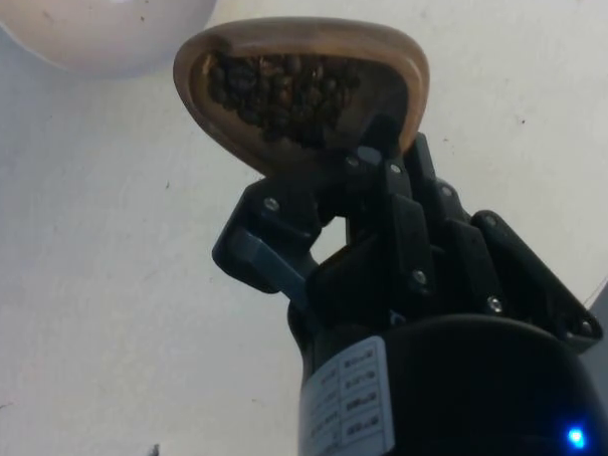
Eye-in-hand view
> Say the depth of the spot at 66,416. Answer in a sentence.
The spot at 66,416 has a depth from the camera of 0.551 m.
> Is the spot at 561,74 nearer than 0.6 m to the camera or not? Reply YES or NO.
YES.
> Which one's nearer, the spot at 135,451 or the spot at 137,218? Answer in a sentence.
Out of the spot at 135,451 and the spot at 137,218, closest to the camera is the spot at 137,218.
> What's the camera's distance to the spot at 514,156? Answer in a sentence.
The spot at 514,156 appears at a camera distance of 0.537 m.
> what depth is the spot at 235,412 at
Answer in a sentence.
The scene depth at the spot at 235,412 is 0.626 m.
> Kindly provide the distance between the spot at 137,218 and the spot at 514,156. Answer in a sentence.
The distance separating the spot at 137,218 and the spot at 514,156 is roughly 0.323 m.
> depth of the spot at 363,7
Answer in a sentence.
The spot at 363,7 is at a depth of 0.413 m.
